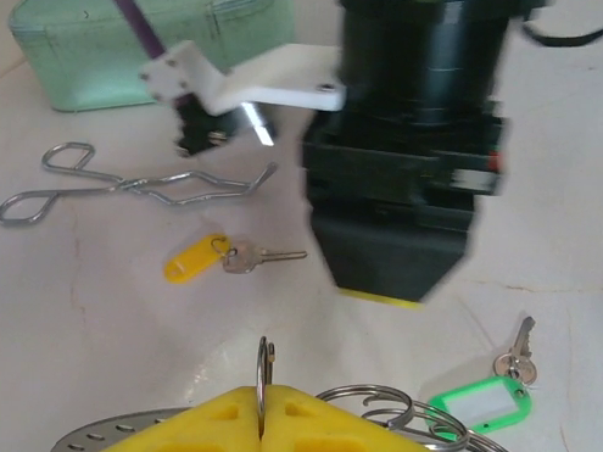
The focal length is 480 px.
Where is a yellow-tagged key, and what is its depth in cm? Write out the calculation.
Location: (210, 250)
Edge pixels: (166, 278), (227, 238)
Span in pixels = sqrt((227 - 166)^2 + (278 - 238)^2) = 73 px
Actual span: about 4.8 cm
Distance = focal length * actual span / span in pixels = 480 * 4.8 / 73 = 31.6 cm
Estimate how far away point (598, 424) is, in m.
0.21
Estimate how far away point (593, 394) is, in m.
0.22
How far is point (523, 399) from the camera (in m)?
0.22
